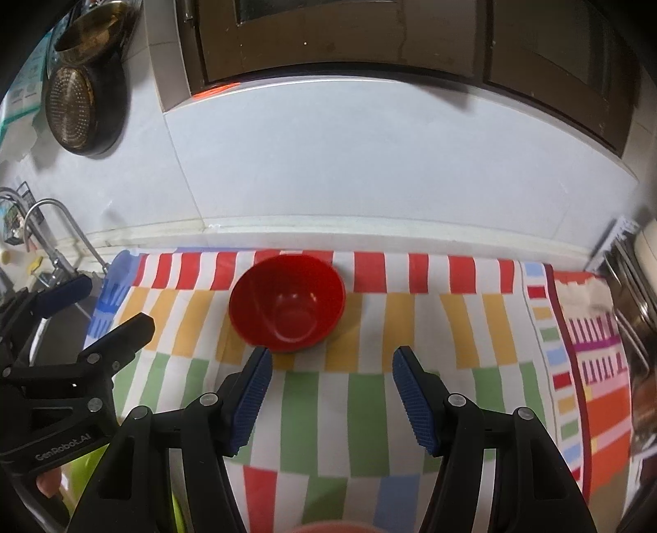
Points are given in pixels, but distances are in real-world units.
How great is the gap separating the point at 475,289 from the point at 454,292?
34 millimetres

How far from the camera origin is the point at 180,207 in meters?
0.341

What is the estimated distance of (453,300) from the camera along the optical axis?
0.310 m

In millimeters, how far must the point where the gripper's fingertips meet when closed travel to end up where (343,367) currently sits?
147

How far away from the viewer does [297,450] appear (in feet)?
0.686

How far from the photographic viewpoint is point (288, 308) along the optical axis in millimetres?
294

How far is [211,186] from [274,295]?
0.186 meters

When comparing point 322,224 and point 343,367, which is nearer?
point 343,367

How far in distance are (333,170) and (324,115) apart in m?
0.072

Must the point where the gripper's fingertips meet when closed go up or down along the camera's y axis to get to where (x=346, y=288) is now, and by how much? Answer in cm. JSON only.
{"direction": "up", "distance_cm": 2.9}

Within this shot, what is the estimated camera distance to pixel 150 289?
347 mm

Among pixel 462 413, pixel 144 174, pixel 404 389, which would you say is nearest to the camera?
pixel 462 413

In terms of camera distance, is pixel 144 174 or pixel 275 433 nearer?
pixel 275 433

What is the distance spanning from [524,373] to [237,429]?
0.325 meters

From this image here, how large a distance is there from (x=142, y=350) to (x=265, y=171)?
0.303 m

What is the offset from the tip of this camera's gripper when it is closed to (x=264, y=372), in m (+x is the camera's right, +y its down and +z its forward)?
(-0.031, 0.003, -0.024)

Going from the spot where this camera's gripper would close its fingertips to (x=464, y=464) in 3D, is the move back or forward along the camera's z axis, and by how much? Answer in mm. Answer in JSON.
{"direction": "back", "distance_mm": 83}

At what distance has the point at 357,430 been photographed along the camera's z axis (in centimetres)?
22.1

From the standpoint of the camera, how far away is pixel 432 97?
19.6 centimetres

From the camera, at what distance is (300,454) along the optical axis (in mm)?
206

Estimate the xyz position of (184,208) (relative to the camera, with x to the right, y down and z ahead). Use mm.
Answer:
(-236, -118, 343)

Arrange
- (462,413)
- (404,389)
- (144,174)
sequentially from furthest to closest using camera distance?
(144,174), (404,389), (462,413)

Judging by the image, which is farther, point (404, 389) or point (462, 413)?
point (404, 389)

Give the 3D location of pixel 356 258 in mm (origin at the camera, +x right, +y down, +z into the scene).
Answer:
(32, -33, 339)

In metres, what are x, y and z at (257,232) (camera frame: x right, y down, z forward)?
(-0.109, -0.073, 0.354)

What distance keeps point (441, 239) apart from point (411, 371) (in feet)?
0.918

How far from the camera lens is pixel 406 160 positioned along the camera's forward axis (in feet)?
0.857
